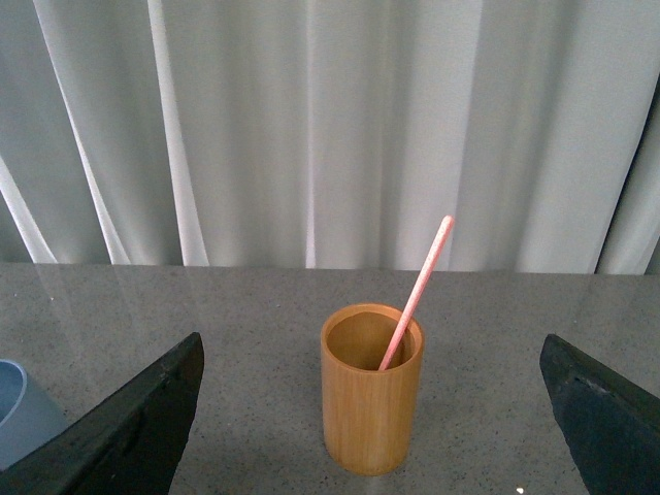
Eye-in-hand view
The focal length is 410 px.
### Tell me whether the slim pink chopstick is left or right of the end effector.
Right

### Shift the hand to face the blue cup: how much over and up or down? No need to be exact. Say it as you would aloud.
Twenty-four centimetres left, twenty centimetres down

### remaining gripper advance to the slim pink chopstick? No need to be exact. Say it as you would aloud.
Twenty centimetres

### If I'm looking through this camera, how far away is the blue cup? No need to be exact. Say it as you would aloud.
Thirty centimetres

